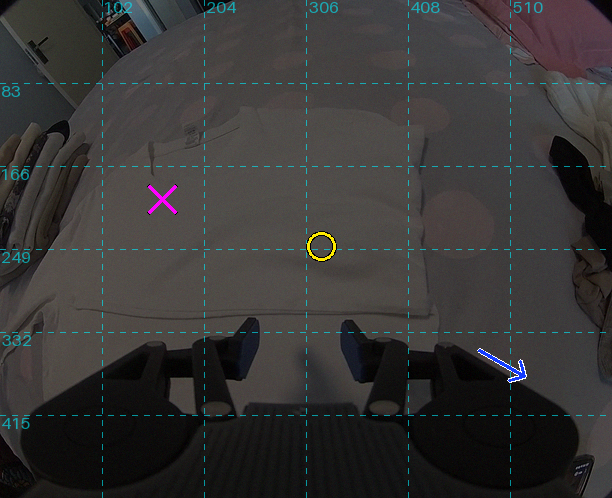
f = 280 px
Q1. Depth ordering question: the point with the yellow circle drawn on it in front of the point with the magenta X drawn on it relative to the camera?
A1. Yep

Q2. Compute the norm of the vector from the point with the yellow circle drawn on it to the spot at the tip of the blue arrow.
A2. Approx. 20.6 centimeters

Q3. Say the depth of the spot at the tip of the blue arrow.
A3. Approx. 15.6 centimeters

